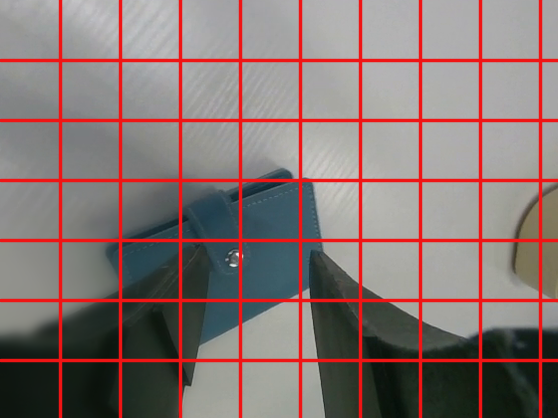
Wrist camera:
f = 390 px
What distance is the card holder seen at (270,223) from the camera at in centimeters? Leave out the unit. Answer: 20.4
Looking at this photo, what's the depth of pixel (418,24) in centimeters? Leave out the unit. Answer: 22.1
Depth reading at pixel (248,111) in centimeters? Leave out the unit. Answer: 19.4
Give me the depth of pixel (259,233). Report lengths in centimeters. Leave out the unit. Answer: 20.3
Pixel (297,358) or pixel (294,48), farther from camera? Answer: pixel (297,358)
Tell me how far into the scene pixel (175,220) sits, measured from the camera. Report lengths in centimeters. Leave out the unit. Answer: 19.4
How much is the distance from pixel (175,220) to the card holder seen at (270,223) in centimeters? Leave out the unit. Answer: 4.8
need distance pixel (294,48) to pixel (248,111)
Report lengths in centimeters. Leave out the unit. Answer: 3.9
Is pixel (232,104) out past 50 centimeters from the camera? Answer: no
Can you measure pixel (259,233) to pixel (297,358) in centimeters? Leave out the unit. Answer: 12.4
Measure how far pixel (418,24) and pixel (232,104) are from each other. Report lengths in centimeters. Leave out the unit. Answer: 11.9
